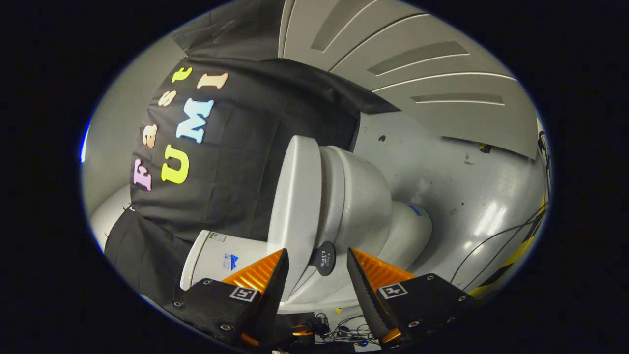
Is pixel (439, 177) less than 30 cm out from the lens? No.
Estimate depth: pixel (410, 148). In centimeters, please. 63.2 cm.
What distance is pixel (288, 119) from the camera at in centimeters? 105.2 cm.
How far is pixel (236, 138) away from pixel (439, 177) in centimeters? 119.4 cm.
